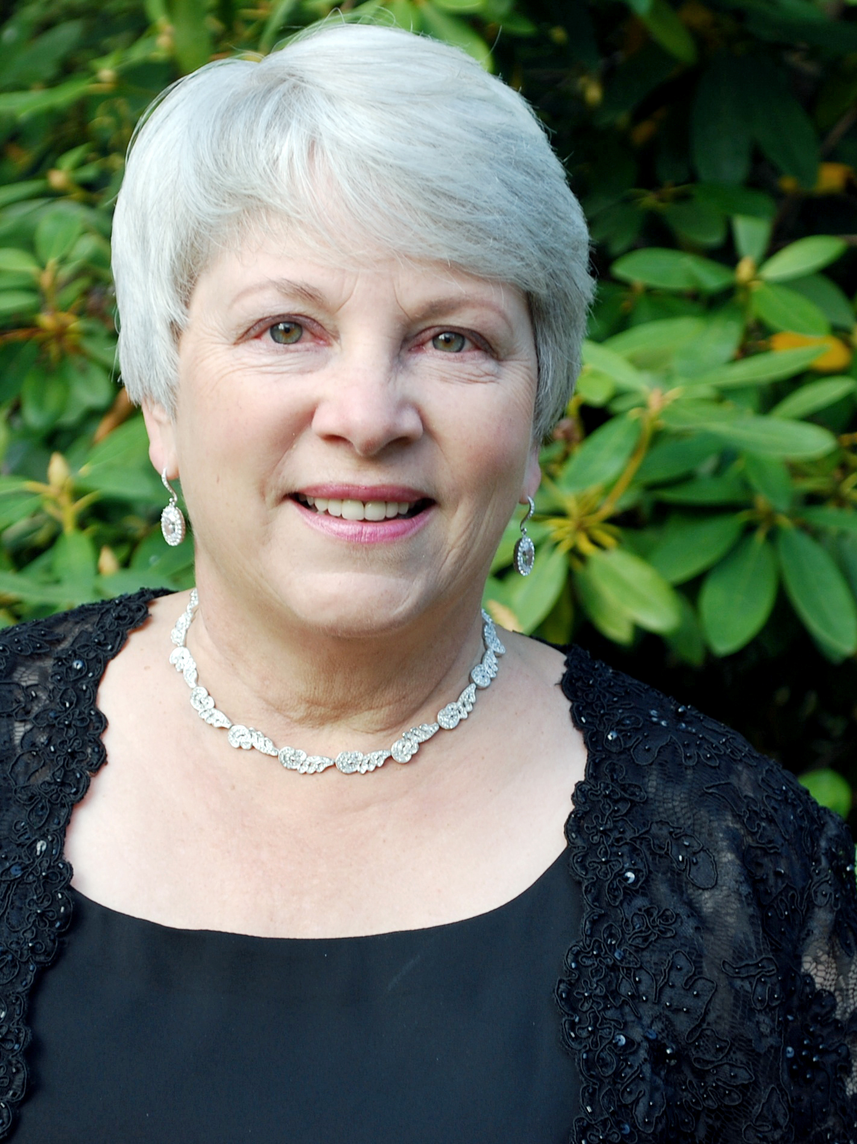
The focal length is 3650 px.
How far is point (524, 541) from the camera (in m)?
1.431
